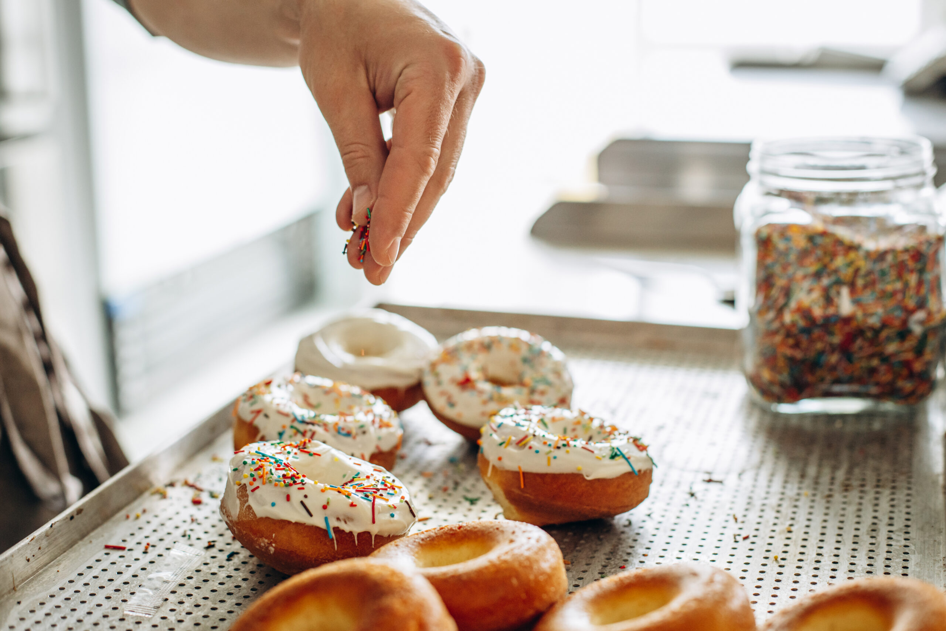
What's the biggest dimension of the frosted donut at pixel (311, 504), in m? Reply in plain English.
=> At its longest, the frosted donut at pixel (311, 504) measures roughly 0.086m.
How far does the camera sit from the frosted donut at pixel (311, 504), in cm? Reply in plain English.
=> The estimated depth of the frosted donut at pixel (311, 504) from the camera is 60.7cm.
